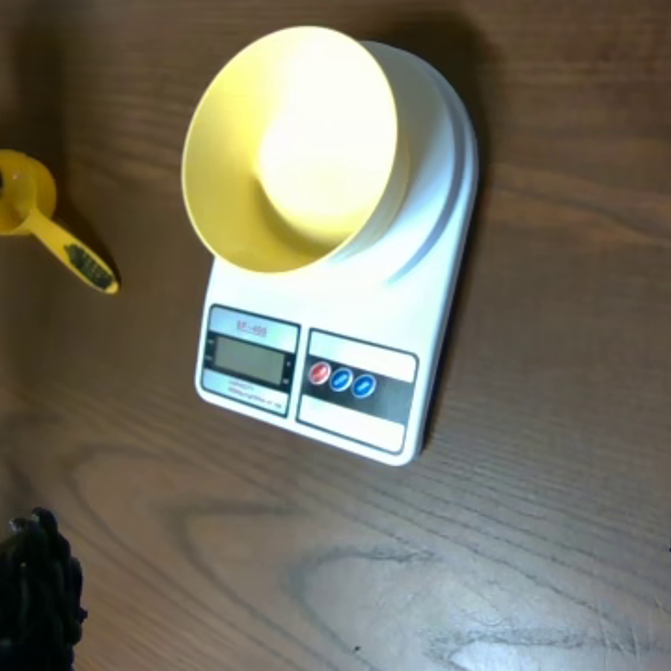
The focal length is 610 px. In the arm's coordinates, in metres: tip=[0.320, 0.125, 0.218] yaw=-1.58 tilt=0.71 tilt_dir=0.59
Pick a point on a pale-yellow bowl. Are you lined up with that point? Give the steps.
Pale-yellow bowl: pixel (293, 176)
Where the gripper would land, going straight down: (555, 464)
Gap right in the image: about -0.124 m
Gap up in the image: about 0.152 m
Image right, in the arm's axes = (cos(yaw), sin(yaw)) = (cos(-1.58), sin(-1.58)) = (-0.009, -1.000)
Image up, in the arm's axes = (-sin(yaw), cos(yaw)) = (1.000, -0.009)
Move = gap right * image right + gap up * image up = -0.124 * (-0.009, -1.000) + 0.152 * (1.000, -0.009) = (0.153, 0.123) m
Target = tip + move = (0.320, 0.125) + (0.153, 0.123) = (0.473, 0.248) m
Distance to move = sqrt(0.153^2 + 0.123^2) = 0.196 m
Lined up (within 0.02 m)? 0.196 >= 0.02, so no
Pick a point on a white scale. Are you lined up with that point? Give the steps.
White scale: pixel (323, 338)
Where the gripper would land, going straight down: (555, 464)
Gap right in the image: about -0.119 m
Gap up in the image: about 0.066 m
Image right, in the arm's axes = (cos(yaw), sin(yaw)) = (cos(-1.58), sin(-1.58)) = (-0.009, -1.000)
Image up, in the arm's axes = (-sin(yaw), cos(yaw)) = (1.000, -0.009)
Move = gap right * image right + gap up * image up = -0.119 * (-0.009, -1.000) + 0.066 * (1.000, -0.009) = (0.067, 0.118) m
Target = tip + move = (0.320, 0.125) + (0.067, 0.118) = (0.387, 0.243) m
Distance to move = sqrt(0.067^2 + 0.118^2) = 0.136 m
Lined up (within 0.02 m)? 0.136 >= 0.02, so no
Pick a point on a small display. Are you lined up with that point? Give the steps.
Small display: pixel (239, 356)
Where the gripper would land, going straight down: (555, 464)
Gap right in the image: about -0.178 m
Gap up in the image: about 0.057 m
Image right, in the arm's axes = (cos(yaw), sin(yaw)) = (cos(-1.58), sin(-1.58)) = (-0.009, -1.000)
Image up, in the arm's axes = (-sin(yaw), cos(yaw)) = (1.000, -0.009)
Move = gap right * image right + gap up * image up = -0.178 * (-0.009, -1.000) + 0.057 * (1.000, -0.009) = (0.059, 0.177) m
Target = tip + move = (0.320, 0.125) + (0.059, 0.177) = (0.379, 0.302) m
Distance to move = sqrt(0.059^2 + 0.177^2) = 0.187 m
Lined up (within 0.02 m)? 0.187 >= 0.02, so no
